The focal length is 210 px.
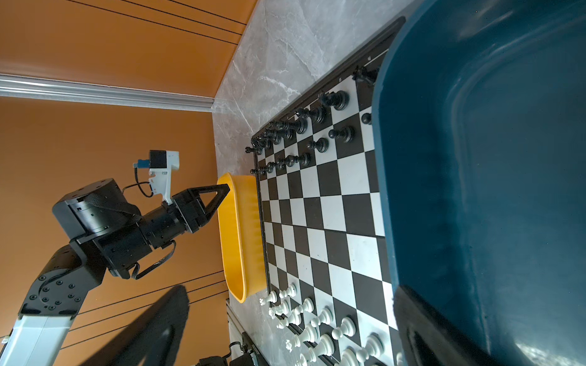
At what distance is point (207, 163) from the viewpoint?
32.57 inches

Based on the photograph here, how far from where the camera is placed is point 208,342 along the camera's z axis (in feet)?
2.54

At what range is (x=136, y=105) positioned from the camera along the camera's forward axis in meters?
0.73

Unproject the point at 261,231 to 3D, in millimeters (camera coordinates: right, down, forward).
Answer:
(-61, 87, 412)

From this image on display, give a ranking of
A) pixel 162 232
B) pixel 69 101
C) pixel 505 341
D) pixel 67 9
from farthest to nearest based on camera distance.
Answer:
pixel 69 101 → pixel 67 9 → pixel 162 232 → pixel 505 341

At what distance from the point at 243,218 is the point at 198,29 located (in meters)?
0.45

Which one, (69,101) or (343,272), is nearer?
(343,272)

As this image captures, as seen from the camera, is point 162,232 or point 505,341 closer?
point 505,341

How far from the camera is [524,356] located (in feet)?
0.43

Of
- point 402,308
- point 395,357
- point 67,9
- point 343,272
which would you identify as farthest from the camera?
point 67,9

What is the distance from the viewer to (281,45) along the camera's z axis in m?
0.34

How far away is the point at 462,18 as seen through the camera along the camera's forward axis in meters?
0.11

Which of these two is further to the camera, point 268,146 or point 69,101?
point 69,101

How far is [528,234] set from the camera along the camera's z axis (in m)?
0.12

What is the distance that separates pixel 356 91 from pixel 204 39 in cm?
51.9

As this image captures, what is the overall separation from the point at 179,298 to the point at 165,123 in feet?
2.77

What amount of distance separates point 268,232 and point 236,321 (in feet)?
1.56

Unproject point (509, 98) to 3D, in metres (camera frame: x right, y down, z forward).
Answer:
(0.126, -0.046, 0.124)

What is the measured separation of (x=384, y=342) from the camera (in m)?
0.20

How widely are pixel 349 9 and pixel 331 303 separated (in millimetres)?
306

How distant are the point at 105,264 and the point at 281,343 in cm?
32.9

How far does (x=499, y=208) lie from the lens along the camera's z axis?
0.13 metres

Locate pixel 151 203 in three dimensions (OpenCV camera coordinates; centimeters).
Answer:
(-48.7, 6.6, 72.5)
